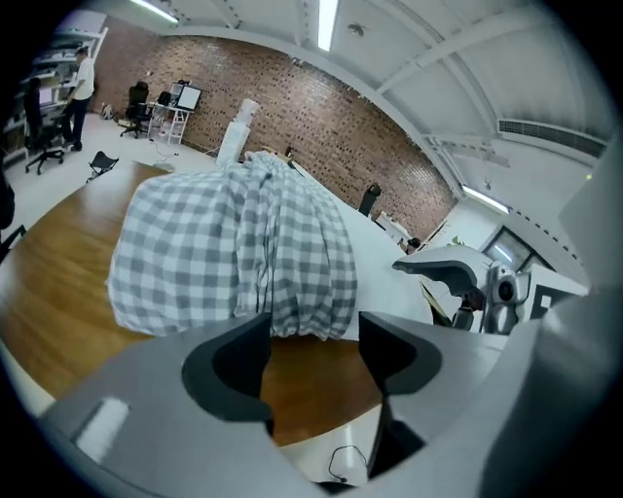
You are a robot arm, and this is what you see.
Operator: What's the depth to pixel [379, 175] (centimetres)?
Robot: 303.5 cm.
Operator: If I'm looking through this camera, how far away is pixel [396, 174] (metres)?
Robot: 3.040 m.
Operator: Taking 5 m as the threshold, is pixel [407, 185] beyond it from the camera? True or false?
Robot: False.
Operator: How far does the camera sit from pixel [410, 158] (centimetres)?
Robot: 282.4 cm.
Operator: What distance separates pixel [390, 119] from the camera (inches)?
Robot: 92.5 in.
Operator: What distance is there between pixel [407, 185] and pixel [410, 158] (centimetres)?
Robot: 67.4 cm.
